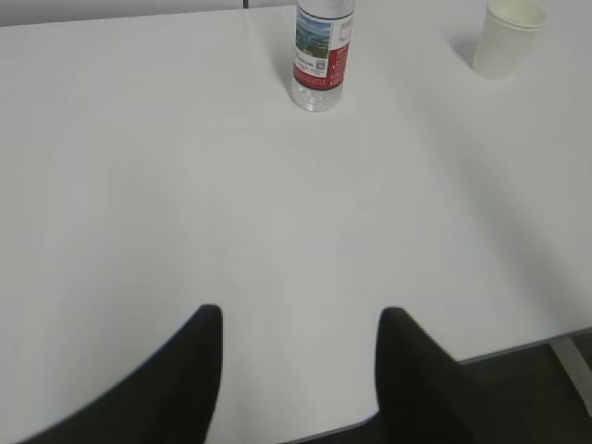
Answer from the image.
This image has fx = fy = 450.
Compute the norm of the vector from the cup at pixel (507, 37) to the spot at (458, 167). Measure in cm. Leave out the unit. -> 19.1
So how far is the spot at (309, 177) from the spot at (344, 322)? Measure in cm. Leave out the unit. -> 16.4
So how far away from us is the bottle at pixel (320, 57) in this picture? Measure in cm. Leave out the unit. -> 48.2
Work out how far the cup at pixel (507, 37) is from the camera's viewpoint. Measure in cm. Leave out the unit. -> 55.5
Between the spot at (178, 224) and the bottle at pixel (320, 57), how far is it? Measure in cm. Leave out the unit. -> 22.8
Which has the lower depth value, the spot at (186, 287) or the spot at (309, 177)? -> spot at (186, 287)
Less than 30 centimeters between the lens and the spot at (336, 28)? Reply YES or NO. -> NO
